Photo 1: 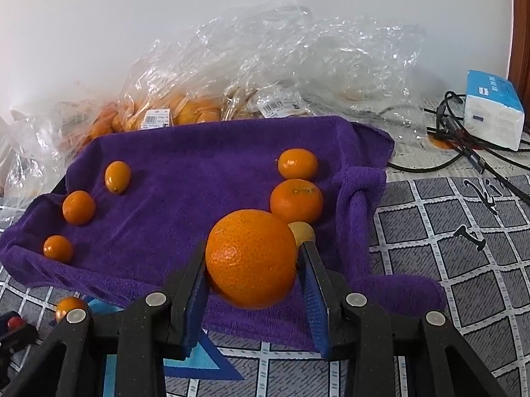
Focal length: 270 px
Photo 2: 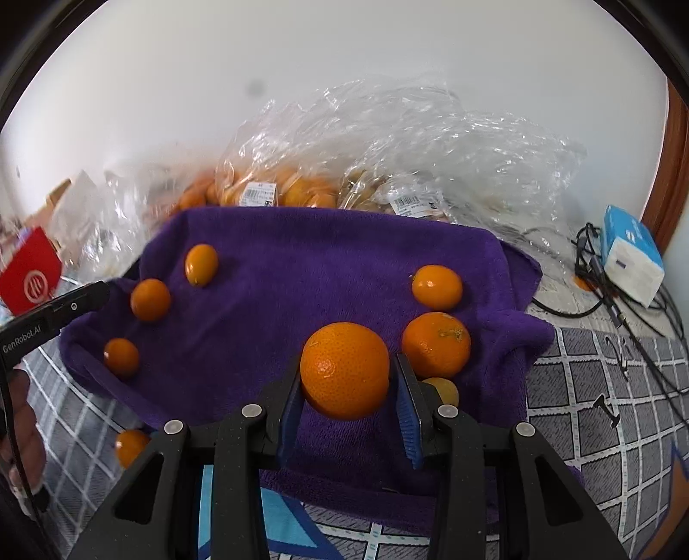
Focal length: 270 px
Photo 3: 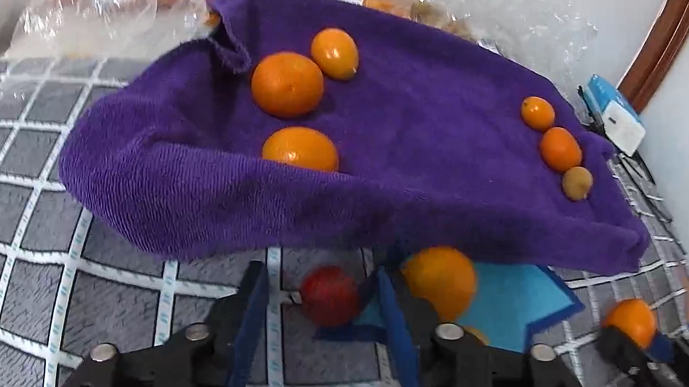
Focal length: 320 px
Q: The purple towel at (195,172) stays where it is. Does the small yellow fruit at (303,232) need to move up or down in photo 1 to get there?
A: Up.
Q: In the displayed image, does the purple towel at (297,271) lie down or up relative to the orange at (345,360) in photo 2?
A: Up.
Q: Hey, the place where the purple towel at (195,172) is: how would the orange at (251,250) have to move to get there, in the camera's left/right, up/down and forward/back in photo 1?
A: 6.3 centimetres left, 3.2 centimetres up, 19.4 centimetres forward.
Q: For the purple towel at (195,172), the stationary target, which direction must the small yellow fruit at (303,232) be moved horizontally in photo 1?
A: Left.
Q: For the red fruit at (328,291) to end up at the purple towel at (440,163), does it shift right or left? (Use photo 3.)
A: Right.
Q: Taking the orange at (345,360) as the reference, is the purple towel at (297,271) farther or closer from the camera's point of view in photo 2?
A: Farther.
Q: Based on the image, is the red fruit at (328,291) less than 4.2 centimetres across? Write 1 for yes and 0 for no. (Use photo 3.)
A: 1
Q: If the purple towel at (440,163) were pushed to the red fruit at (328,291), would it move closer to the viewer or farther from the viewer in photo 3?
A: Closer.
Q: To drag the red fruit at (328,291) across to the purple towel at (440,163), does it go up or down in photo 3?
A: Up.
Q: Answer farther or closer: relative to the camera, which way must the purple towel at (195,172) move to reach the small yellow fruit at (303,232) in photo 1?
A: Closer.
